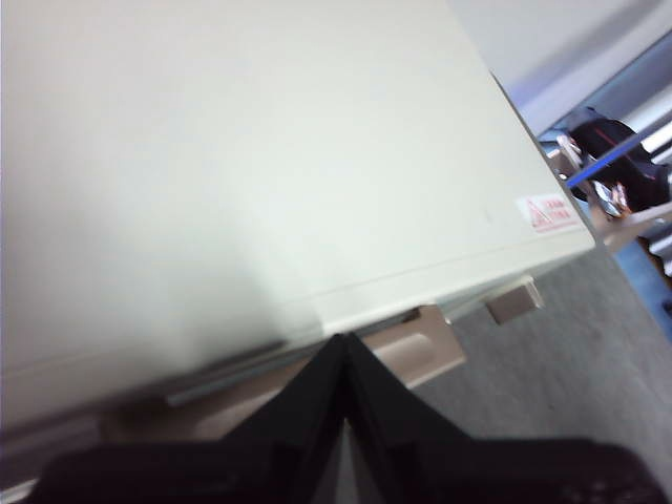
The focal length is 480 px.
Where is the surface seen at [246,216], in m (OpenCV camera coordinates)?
(-0.033, -0.012, 0.161)

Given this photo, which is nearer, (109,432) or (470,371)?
(109,432)

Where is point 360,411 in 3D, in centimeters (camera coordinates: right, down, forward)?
(0.3, 3.2, 9.6)

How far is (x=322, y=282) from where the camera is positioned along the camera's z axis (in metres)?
0.166

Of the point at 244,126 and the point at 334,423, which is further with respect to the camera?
the point at 244,126

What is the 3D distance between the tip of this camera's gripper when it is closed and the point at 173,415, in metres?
0.049

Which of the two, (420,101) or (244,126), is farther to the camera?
(420,101)

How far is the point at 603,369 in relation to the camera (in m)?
0.618

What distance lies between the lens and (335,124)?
0.207 meters

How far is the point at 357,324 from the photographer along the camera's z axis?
0.171 meters

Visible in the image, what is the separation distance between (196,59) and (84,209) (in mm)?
79

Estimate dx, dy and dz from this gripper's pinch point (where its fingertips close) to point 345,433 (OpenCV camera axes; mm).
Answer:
(0, 27, 26)

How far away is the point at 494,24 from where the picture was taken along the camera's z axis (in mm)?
829

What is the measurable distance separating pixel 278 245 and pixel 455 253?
89mm

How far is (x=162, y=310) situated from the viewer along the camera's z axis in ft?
0.432

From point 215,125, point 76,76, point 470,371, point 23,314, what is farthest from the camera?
point 470,371

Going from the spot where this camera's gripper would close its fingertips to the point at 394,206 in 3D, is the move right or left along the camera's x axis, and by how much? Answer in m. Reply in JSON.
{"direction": "right", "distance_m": 0.021}

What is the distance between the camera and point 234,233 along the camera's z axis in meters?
0.155

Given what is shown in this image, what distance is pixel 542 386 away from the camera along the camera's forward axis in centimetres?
53.2

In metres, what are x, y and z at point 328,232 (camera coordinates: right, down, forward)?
(-0.006, -0.008, 0.178)

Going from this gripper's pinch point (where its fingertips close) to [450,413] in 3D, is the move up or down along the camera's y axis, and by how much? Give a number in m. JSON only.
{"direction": "down", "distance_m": 0.118}

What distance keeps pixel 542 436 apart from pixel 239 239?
45.7 cm

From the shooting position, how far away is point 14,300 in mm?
114

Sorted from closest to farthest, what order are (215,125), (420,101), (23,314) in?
(23,314)
(215,125)
(420,101)

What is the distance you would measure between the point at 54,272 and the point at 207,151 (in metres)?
0.064

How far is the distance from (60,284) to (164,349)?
30 mm
